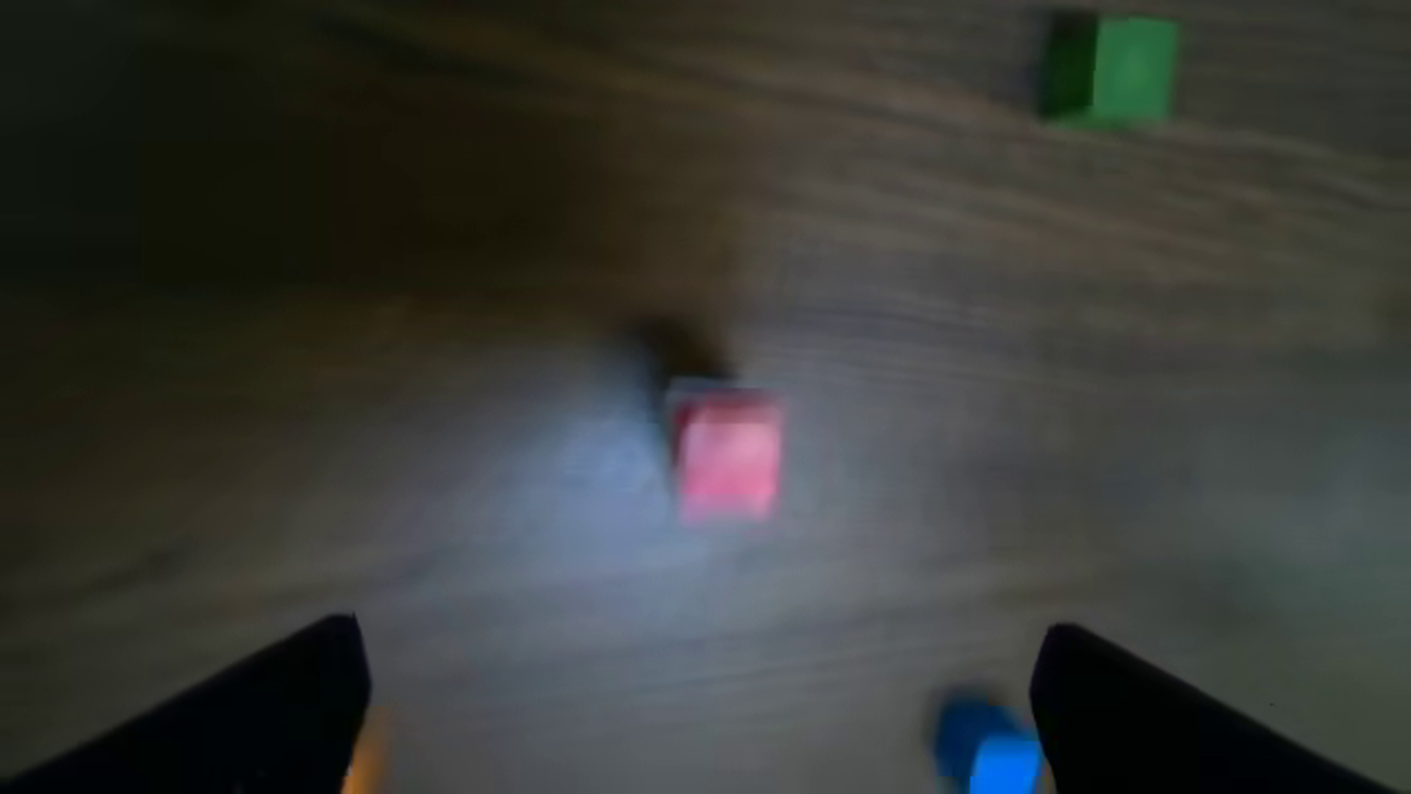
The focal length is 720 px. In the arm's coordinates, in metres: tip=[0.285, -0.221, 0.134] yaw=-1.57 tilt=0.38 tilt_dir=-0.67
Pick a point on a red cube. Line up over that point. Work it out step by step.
Red cube: pixel (724, 451)
Spot straight below the gripper: (615, 434)
Offset right in the picture ~ 0.026 m
Offset up in the picture ~ 0.004 m
Picture right, in the arm's axes = (cos(yaw), sin(yaw)) = (cos(-1.57), sin(-1.57)) = (0.001, -1.000)
Picture up, in the arm's axes = (-sin(yaw), cos(yaw)) = (1.000, 0.001)
Move = offset right * picture right + offset up * picture up = 0.026 * (0.001, -1.000) + 0.004 * (1.000, 0.001) = (0.004, -0.026) m
New position = tip + move = (0.285, -0.221) + (0.004, -0.026) = (0.289, -0.247) m
Distance to move = sqrt(0.004**2 + (-0.026)**2) = 0.026 m
Lined up before the move (within 0.02 m)? 0.026 >= 0.02, so no
